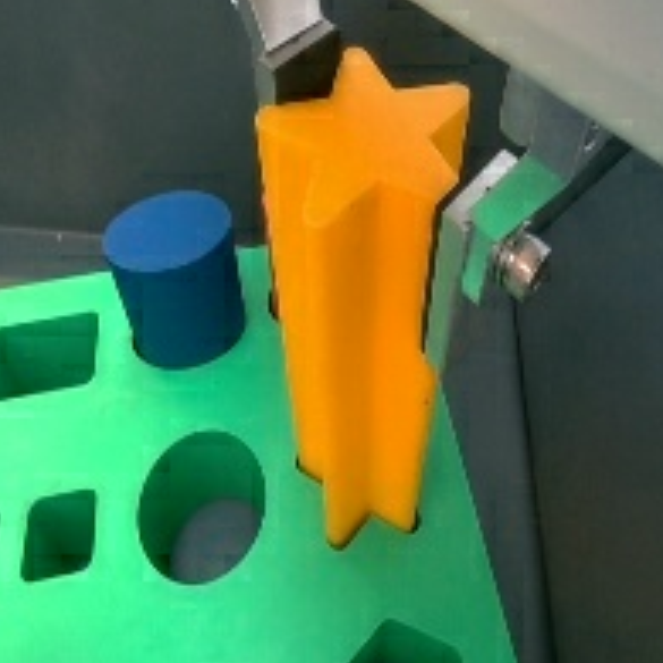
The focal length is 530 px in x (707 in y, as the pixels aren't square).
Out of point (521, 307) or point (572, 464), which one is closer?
point (572, 464)

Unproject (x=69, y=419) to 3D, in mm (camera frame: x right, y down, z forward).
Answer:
(-118, 30, 241)

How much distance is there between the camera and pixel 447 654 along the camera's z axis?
7.66 inches

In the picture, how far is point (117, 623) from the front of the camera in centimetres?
19.6

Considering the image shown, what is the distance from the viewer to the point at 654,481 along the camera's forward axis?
22.1cm

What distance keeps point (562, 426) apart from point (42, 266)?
0.332 metres

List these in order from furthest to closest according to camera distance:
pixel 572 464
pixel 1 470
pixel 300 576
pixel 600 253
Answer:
pixel 600 253
pixel 572 464
pixel 1 470
pixel 300 576

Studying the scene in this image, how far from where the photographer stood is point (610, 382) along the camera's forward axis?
256 mm

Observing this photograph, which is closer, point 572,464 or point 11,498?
point 11,498

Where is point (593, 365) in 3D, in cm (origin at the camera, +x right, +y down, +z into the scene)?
(13.5, 1.3, 26.7)

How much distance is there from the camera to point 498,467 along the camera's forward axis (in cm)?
27.8

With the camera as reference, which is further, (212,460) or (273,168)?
(212,460)

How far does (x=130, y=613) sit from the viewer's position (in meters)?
0.198

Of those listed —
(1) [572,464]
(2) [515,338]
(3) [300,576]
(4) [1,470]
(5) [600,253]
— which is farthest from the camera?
(2) [515,338]

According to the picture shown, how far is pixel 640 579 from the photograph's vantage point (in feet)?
0.690

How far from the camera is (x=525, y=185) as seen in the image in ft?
0.353

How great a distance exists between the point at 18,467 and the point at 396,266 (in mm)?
185

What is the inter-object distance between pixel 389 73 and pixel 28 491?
9.28 inches

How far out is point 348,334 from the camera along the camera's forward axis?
147 millimetres

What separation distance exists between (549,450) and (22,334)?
0.273 meters

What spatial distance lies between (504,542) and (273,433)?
0.402ft

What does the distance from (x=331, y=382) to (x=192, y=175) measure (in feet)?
0.769

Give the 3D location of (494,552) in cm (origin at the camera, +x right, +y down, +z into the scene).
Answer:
(8.1, 8.2, 25.5)
